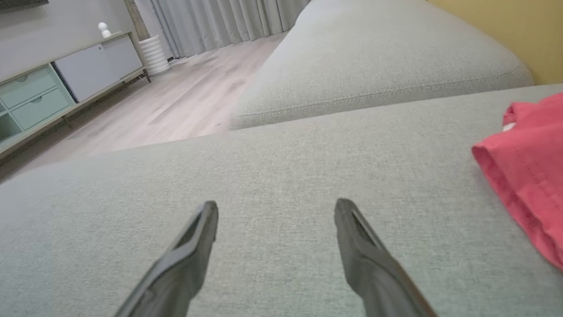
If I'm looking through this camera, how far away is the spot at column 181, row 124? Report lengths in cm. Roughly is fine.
approximately 166 centimetres

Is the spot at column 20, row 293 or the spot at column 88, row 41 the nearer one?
the spot at column 20, row 293

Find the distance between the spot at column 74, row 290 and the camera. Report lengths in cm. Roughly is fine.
approximately 20 centimetres

